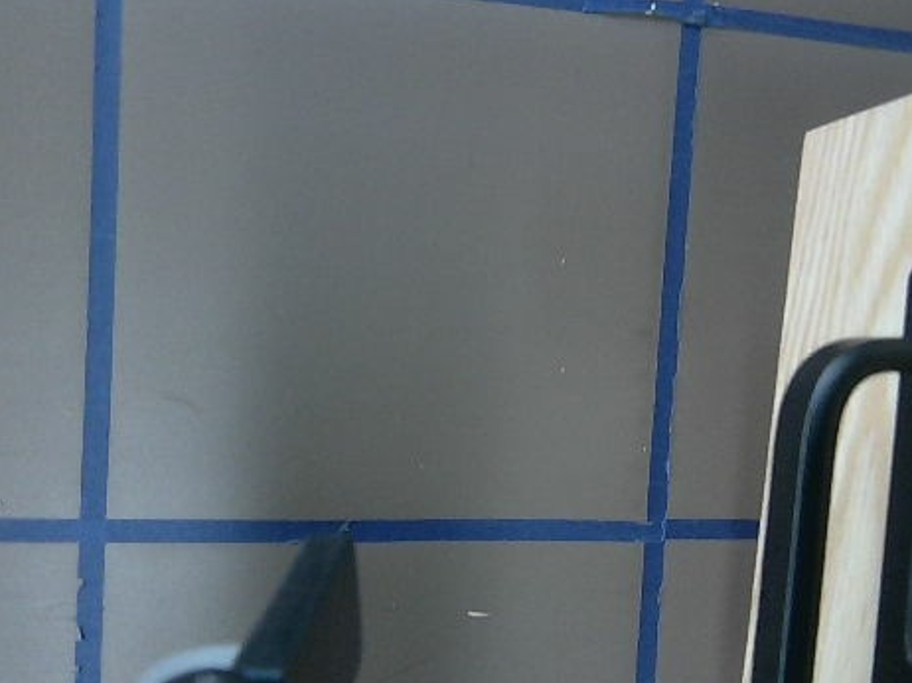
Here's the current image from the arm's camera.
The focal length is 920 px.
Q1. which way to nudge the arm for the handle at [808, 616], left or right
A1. Right!

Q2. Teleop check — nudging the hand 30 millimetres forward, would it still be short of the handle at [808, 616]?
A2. No

